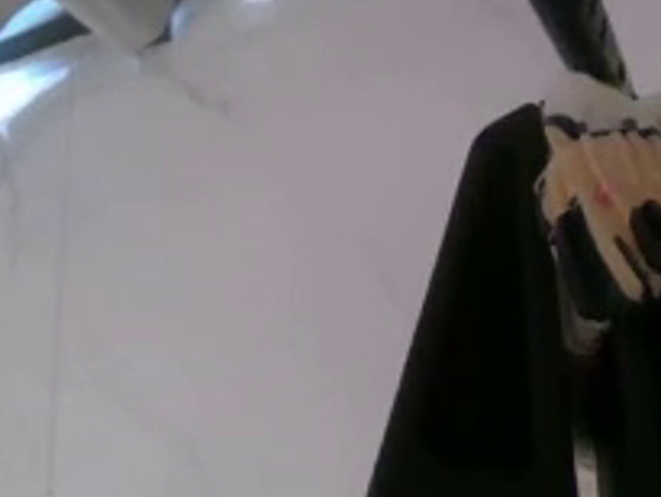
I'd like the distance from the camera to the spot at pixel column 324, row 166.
Approximately 1.44 m
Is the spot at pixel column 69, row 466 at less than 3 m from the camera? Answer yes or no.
Yes
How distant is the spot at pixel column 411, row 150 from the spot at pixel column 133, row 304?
Approximately 0.44 m
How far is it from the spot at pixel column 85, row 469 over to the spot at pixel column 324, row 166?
Approximately 0.50 m
